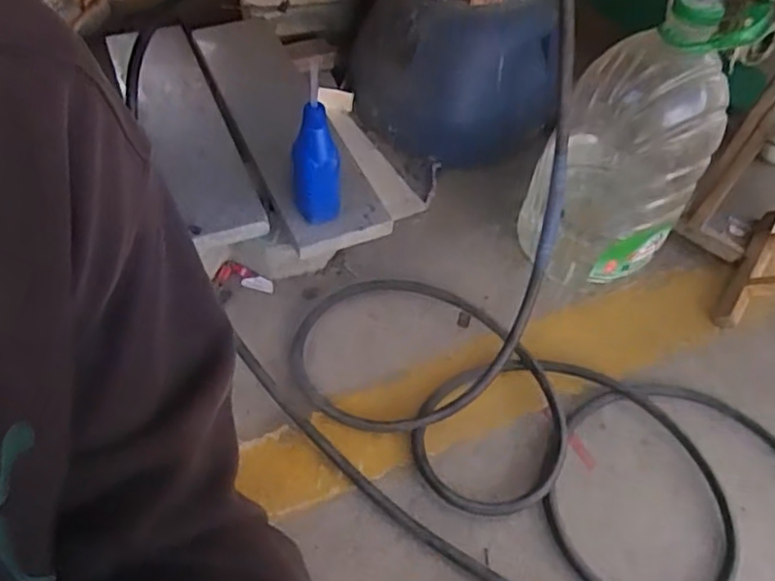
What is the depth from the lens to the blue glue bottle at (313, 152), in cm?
88.5
